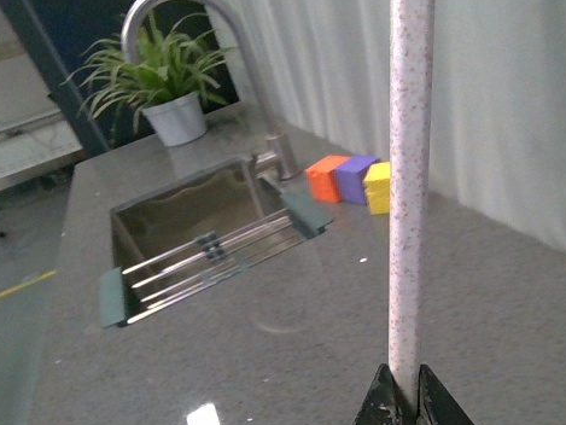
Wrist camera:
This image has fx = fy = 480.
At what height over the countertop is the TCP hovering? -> approximately 26.6cm
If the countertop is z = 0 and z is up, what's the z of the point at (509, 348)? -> approximately 0.0cm
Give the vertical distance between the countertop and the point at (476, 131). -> approximately 11.7cm
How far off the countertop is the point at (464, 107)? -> approximately 14.7cm
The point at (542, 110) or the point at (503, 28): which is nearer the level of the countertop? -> the point at (542, 110)
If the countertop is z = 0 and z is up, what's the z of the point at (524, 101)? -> approximately 16.5cm
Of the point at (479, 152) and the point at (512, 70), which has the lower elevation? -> the point at (479, 152)
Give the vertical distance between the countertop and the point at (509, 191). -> approximately 4.8cm
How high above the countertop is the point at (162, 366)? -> approximately 0.0cm
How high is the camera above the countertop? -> approximately 34.0cm
